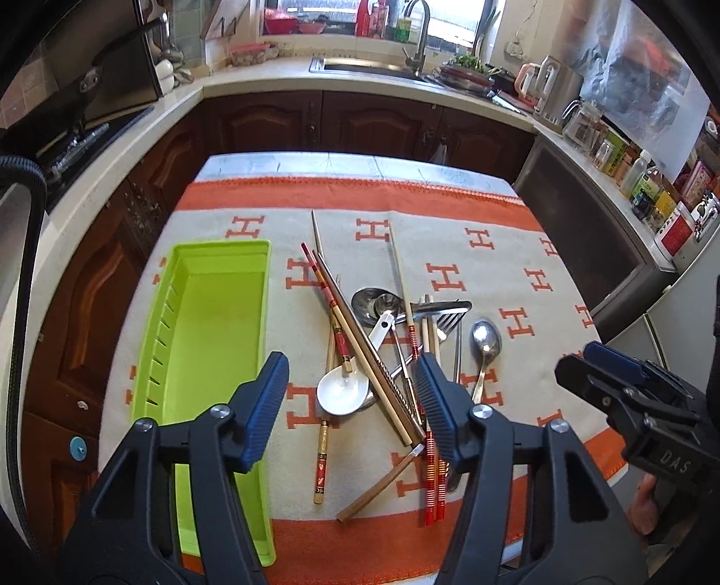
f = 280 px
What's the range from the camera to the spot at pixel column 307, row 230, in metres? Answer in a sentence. The distance from the camera to the spot at pixel column 307, row 230 is 0.365 m.
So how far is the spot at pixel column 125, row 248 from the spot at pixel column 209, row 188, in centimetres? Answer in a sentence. distance from the spot at pixel column 125, row 248 to the spot at pixel column 209, row 188 is roughly 19.9 cm
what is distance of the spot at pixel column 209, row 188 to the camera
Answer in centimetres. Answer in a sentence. The spot at pixel column 209, row 188 sits 40.3 cm from the camera.
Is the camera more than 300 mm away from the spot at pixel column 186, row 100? Yes
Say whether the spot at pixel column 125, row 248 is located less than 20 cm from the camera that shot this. No
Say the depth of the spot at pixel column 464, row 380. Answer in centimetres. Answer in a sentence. Measured from the camera, the spot at pixel column 464, row 380 is 26.2 cm away.
